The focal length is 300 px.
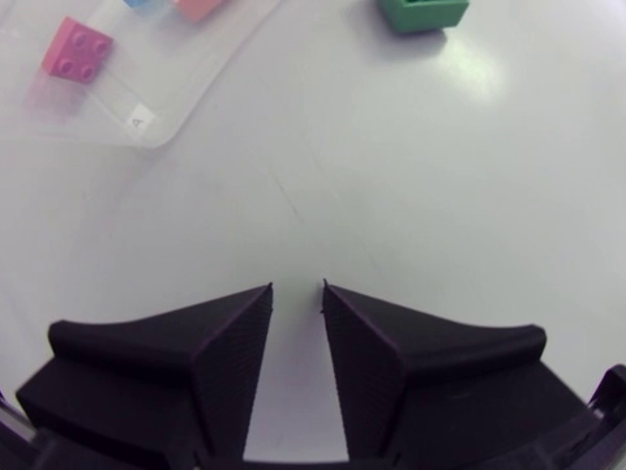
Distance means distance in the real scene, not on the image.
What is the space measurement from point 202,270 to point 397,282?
0.082m

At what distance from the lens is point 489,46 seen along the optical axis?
101 millimetres

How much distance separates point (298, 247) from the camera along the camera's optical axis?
117 millimetres

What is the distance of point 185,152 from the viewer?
0.388 ft

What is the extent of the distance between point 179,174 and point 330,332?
91 millimetres

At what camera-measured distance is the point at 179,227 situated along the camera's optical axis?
12.1 centimetres

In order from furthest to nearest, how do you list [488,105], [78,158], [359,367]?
[78,158], [488,105], [359,367]

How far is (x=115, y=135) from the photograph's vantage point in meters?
0.121

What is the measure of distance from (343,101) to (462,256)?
8.0cm

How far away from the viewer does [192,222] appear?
12.1cm

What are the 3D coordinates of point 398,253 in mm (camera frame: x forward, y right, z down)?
(114, 34, 8)

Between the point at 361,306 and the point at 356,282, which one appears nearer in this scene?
the point at 361,306

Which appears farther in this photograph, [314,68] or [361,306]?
[314,68]

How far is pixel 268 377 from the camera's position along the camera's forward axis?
123mm

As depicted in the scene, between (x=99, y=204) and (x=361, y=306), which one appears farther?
(x=99, y=204)

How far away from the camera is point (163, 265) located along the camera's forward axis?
12.4cm

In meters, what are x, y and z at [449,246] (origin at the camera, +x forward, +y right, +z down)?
(0.111, 0.055, 0.005)

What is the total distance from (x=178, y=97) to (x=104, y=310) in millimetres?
120

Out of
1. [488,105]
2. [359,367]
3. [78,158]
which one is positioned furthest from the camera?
[78,158]

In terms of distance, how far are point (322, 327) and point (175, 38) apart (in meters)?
0.156

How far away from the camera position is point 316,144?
0.371 ft

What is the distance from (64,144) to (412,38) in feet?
0.655

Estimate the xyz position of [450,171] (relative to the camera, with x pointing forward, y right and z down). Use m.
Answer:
(0.109, 0.056, -0.025)
